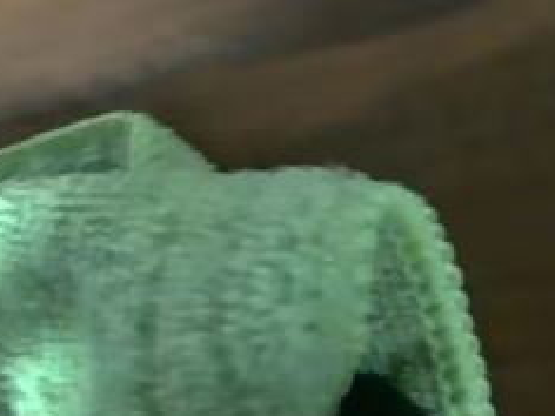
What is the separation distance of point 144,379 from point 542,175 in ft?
0.170

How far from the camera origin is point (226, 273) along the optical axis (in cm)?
8.5

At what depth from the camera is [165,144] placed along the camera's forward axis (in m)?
0.106

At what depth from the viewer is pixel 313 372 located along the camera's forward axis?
85 mm

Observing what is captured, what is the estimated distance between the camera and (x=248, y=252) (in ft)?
0.279

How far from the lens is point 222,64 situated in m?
0.105

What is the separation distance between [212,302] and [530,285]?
0.038m

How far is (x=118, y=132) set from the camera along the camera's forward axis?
4.23 inches

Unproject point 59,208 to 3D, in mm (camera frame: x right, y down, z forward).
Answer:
(-27, 0, 92)

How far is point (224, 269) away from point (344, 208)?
0.048 feet

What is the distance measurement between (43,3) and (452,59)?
0.198ft

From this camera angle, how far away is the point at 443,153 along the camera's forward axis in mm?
98

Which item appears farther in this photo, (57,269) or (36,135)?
(36,135)

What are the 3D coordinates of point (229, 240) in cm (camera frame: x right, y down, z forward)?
(-0.6, 0.4, 8.6)

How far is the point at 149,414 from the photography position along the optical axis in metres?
0.089

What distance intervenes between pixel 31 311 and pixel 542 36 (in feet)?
0.227

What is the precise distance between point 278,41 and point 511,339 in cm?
4.6

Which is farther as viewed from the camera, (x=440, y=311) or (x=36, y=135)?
(x=36, y=135)

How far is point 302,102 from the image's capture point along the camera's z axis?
10.3 cm

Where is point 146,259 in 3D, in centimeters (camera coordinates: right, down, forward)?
(-1.5, 0.6, 8.8)

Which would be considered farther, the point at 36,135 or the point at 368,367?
the point at 36,135
